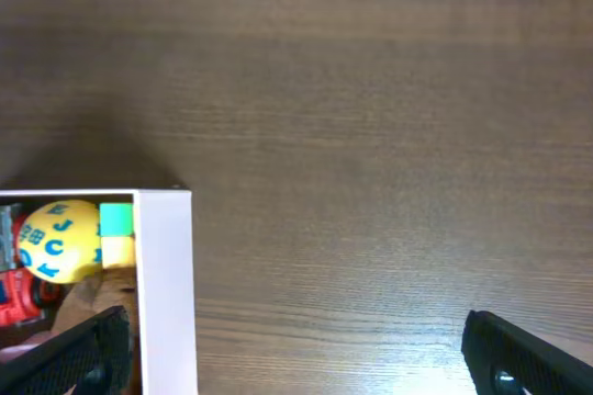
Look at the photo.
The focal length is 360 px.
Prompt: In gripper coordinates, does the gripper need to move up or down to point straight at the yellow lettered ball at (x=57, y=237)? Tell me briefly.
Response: It's down in the gripper's frame.

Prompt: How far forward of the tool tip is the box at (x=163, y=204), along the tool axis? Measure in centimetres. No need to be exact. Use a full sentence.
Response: Moving straight along its axis, the tool tip reaches the level of the box at (x=163, y=204) after 15 cm.

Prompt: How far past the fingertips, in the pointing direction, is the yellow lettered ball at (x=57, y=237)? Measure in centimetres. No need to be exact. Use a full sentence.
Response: The remaining forward travel before the fingers are even with the yellow lettered ball at (x=57, y=237) is 14 cm.

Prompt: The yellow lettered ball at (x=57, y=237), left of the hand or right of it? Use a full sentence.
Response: In the photo, the yellow lettered ball at (x=57, y=237) is found to the left of the gripper.

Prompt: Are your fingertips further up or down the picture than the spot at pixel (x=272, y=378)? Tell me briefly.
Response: In the picture, the fingertips appear further up.

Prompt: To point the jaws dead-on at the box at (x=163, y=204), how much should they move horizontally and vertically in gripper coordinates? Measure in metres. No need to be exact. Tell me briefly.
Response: You'd move 0.10 m left and 0.04 m down.

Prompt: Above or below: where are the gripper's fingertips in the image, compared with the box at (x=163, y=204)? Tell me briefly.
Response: The gripper's fingertips appear below the box at (x=163, y=204) in the image.

